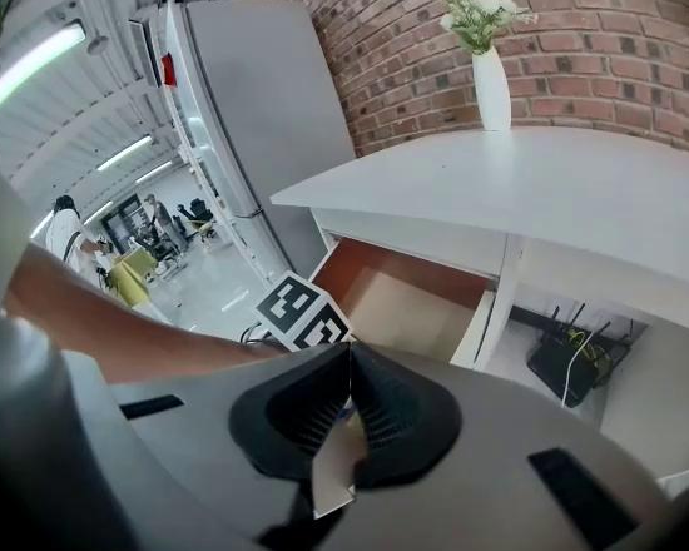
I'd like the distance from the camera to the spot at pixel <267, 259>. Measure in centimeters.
The camera is 80.9 cm from the spot at pixel <267, 259>.
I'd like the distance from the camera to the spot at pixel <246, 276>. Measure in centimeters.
I'd say 197.2 cm.
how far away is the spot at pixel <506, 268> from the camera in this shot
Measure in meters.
Estimated at 0.127 m.
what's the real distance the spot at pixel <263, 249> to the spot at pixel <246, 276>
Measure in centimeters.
They're about 146.2 cm apart.
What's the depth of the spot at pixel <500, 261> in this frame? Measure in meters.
Looks like 0.130 m.
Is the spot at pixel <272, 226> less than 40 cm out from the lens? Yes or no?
no
